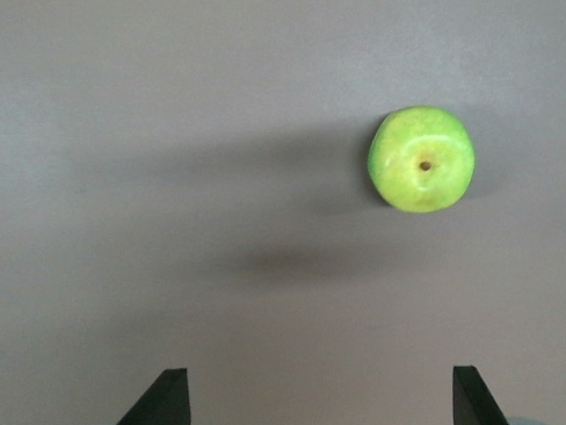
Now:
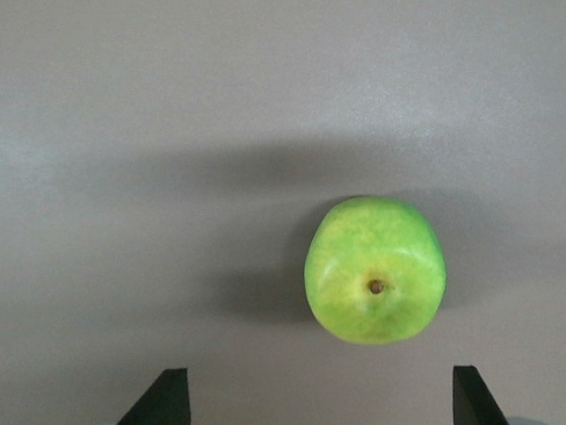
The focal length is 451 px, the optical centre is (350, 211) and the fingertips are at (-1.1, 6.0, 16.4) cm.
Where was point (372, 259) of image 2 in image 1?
[423, 143]
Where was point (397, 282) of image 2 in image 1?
[441, 161]
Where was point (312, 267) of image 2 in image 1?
[378, 153]
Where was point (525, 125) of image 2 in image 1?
[533, 52]
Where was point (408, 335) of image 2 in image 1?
[448, 203]
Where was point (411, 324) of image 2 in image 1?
[451, 192]
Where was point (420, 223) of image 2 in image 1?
[456, 120]
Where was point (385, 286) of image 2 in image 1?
[432, 165]
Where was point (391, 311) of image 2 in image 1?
[437, 183]
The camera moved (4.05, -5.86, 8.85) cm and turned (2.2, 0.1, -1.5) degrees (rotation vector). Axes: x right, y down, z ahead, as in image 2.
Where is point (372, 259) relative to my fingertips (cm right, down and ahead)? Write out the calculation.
In image 1: (423, 143)
Lens distortion: small
Corrected for the turn = (423, 143) rotated by (-2.2, -0.1, 1.5) degrees = (423, 163)
Parallax in y = 163 − 259 = -96 px
Pixels from centre = 163 − 211 = -48 px
Depth = (focal length × move down − pixels from centre × move ahead) / parallax = (451 × (-5.86) − (-48) × 8.85) / (-96) = (-2642.86 − (-424.8)) / (-96) = -2218.06 / (-96) = 23.1 cm
Right of the camera = (x − centre x) × depth / focal length = (372 − 350) × 23.1 / 451 = 1.1 cm
Down from the camera = (y − centre y) × depth / focal length = (259 − 211) × 23.1 / 451 = 2.5 cm
From the fingertips = (right, down, depth) − fingertips = (1.1, 2.5, 23.1) − (-1.1, 6.0, 16.4) = (2.2, -3.5, 6.7) cm
Would the fingertips close on that exact spot? no
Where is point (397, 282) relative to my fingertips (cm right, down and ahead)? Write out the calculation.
In image 1: (441, 161)
Lens distortion: small
Corrected for the turn = (441, 161) rotated by (-2.2, -0.1, 1.5) degrees = (441, 181)
Parallax in y = 181 − 282 = -101 px
Pixels from centre = 181 − 211 = -30 px
Depth = (focal length × move down − pixels from centre × move ahead) / parallax = (451 × (-5.86) − (-30) × 8.85) / (-101) = (-2642.86 − (-265.5)) / (-101) = -2377.36 / (-101) = 23.5 cm
Right of the camera = (x − centre x) × depth / focal length = (397 − 350) × 23.5 / 451 = 2.4 cm
Down from the camera = (y − centre y) × depth / focal length = (282 − 211) × 23.5 / 451 = 3.7 cm
From the fingertips = (right, down, depth) − fingertips = (2.4, 3.7, 23.5) − (-1.1, 6.0, 16.4) = (3.5, -2.3, 7.1) cm
Would the fingertips close on that exact spot? no
